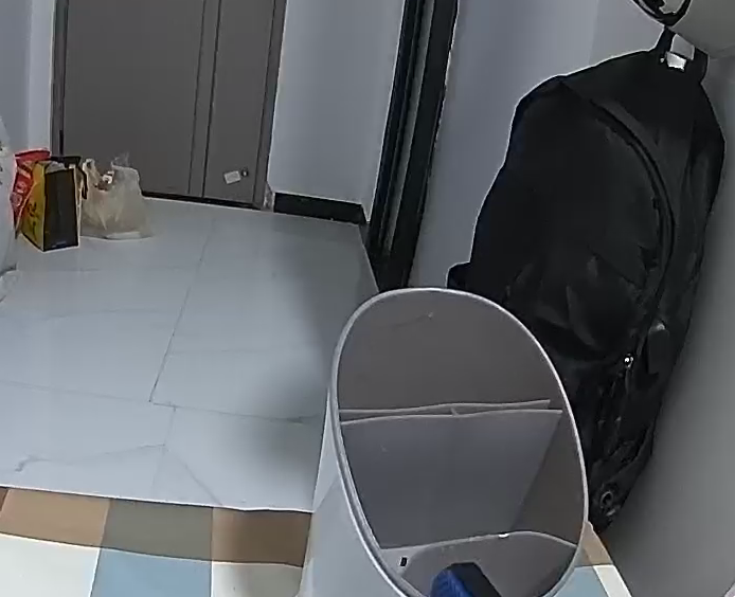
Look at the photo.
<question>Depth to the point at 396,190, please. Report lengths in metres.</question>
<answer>Approximately 2.23 meters</answer>
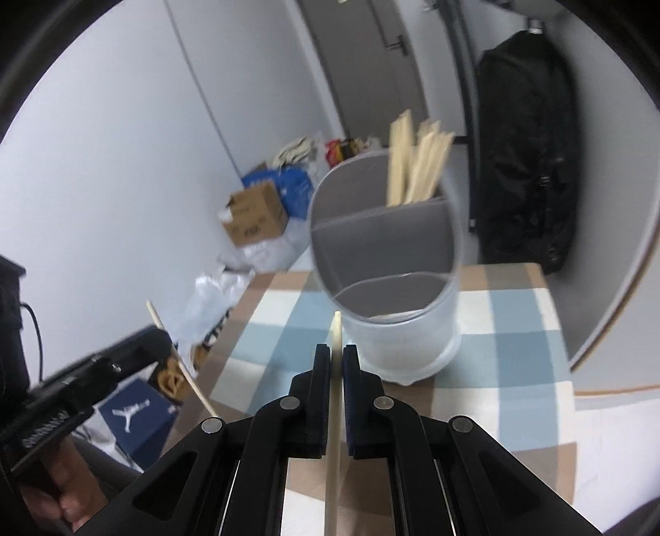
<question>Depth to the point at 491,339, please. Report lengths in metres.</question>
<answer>Approximately 0.23 meters</answer>
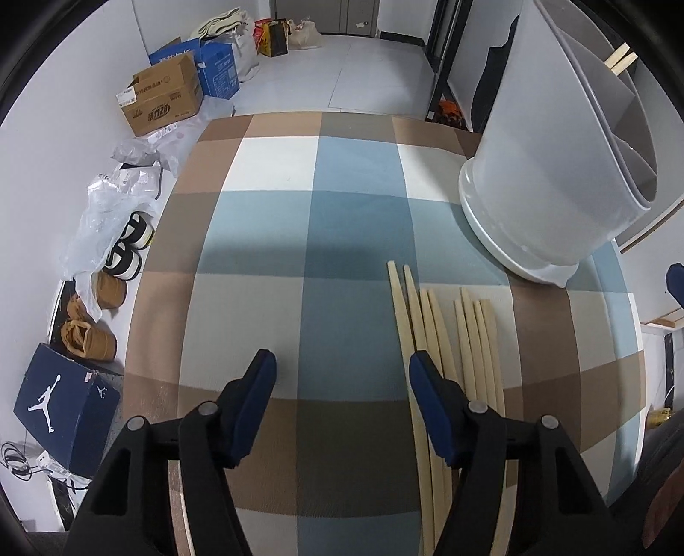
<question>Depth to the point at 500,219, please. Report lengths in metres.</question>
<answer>Approximately 0.13 meters</answer>
